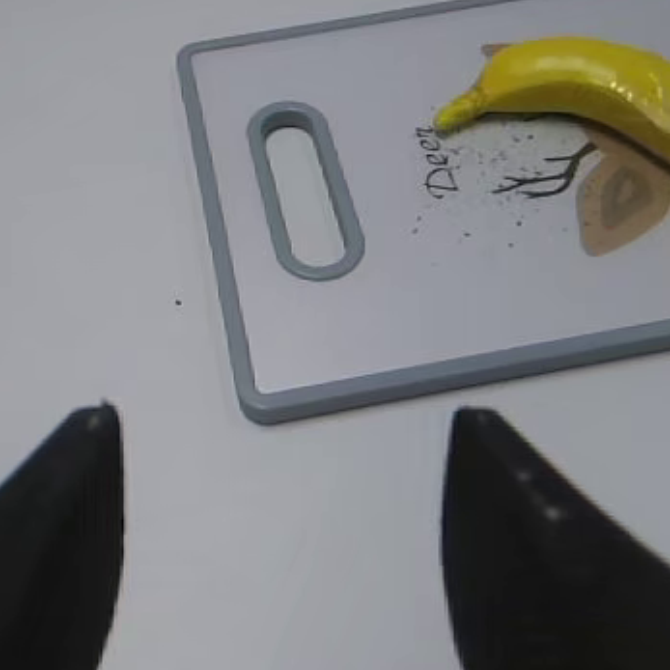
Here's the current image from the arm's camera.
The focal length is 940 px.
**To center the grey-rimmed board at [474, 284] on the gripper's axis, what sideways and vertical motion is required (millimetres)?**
85 millimetres right and 92 millimetres down

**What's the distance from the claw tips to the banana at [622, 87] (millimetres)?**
365 millimetres

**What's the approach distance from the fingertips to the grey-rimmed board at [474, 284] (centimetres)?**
26.9 centimetres

